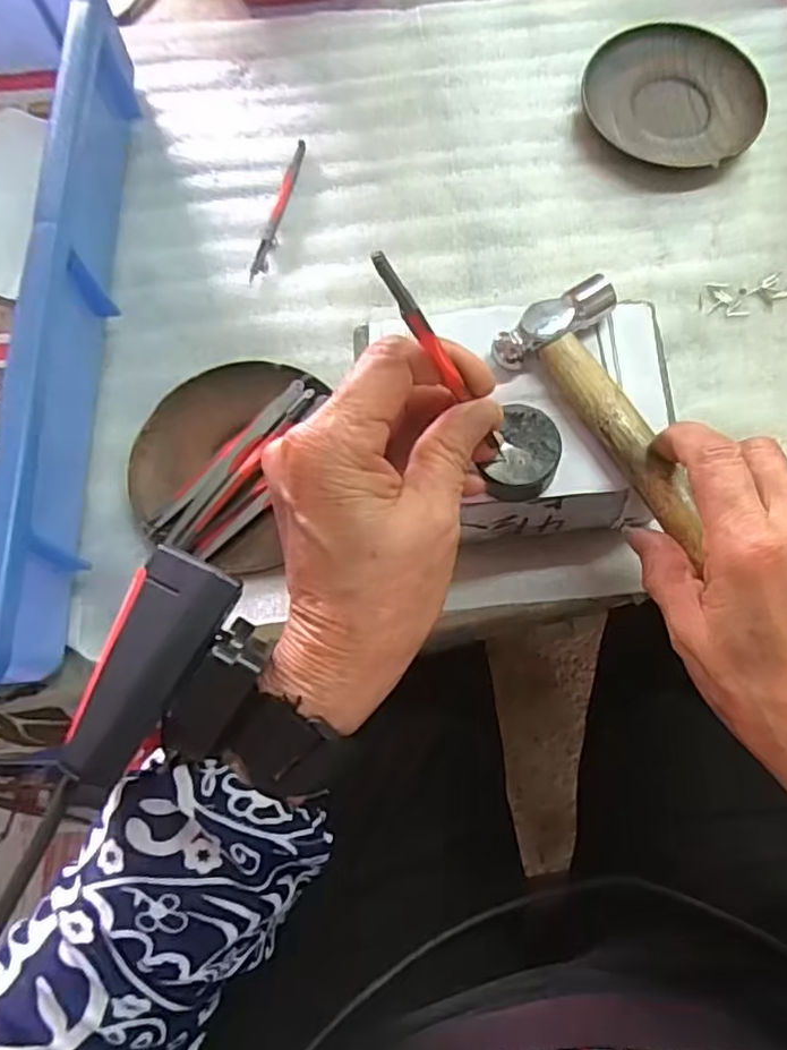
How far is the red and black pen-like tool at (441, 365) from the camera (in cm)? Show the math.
Edges: (380, 252), (495, 456)
Physical span across the line of sight ≈ 8.0 cm
Span in pixels = √((495 − 380)² + (456 − 252)²) = 234 px
Focal length ≈ 670 px
Distance = focal length × physical span ÷ span in pixels = 670 × 8.0 ÷ 234 = 22.9 cm
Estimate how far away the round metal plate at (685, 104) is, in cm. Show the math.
Edges: (581, 95), (767, 95)
Physical span across the line of sight ≈ 12.0 cm
Span in pixels = 767 − 581 = 186 px
Distance = focal length × physical span ÷ span in pixels = 670 × 12.0 ÷ 186 = 43.2 cm
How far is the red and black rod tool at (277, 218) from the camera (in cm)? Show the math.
Edges: (303, 139), (251, 282)
Physical span across the line of sight ≈ 9.2 cm
Span in pixels = √((303 − 251)² + (282 − 139)²) = 152 px
Distance = focal length × physical span ÷ span in pixels = 670 × 9.2 ÷ 152 = 40.6 cm
